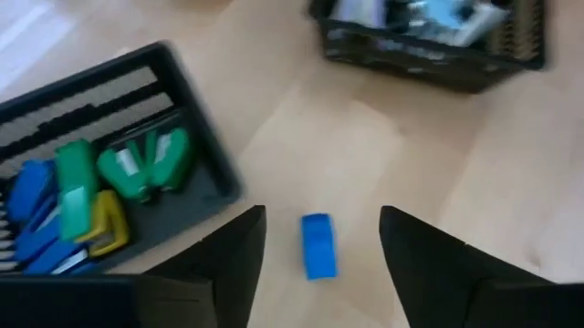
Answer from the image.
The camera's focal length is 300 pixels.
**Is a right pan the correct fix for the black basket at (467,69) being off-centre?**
Yes

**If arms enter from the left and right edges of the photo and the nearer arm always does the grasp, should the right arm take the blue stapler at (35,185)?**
No

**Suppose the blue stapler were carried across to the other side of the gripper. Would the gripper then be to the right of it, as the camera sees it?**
No

